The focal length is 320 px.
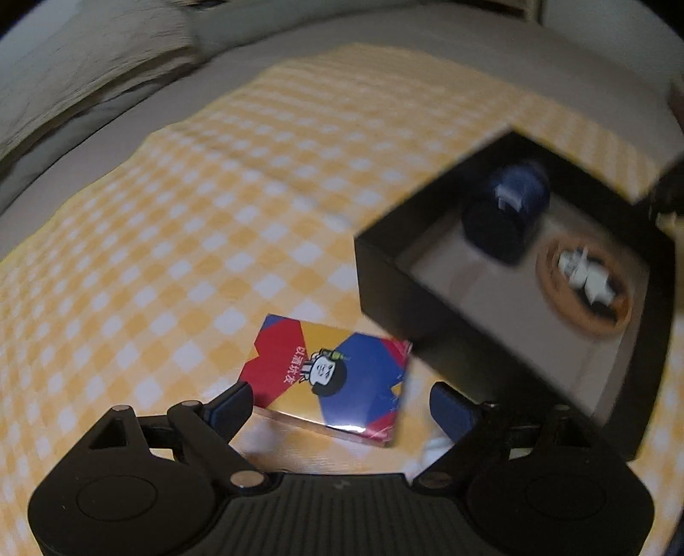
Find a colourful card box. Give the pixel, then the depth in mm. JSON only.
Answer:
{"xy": [328, 377], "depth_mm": 161}

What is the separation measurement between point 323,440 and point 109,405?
15.8 cm

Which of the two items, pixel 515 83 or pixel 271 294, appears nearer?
pixel 271 294

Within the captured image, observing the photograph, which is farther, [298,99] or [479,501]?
[298,99]

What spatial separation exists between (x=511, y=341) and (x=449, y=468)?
0.152 meters

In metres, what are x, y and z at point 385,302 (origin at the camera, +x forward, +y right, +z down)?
(0.179, 0.025, -0.006)

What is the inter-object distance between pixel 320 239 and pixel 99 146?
1.867 feet

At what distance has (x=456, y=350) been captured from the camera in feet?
0.506

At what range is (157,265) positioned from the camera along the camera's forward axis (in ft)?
0.829

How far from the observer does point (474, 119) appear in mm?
335

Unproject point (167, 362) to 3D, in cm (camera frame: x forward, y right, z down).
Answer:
(20.0, -12.2, 3.5)

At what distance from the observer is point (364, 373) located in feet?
0.530

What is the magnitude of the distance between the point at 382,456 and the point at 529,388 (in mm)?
86

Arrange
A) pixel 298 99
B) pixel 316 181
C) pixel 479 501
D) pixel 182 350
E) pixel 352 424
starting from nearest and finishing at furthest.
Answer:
pixel 479 501 → pixel 352 424 → pixel 182 350 → pixel 316 181 → pixel 298 99

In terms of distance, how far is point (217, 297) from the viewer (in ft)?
0.755

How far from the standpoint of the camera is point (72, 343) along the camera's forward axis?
0.210m

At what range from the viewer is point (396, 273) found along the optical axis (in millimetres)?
152

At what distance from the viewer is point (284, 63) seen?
46.0 cm
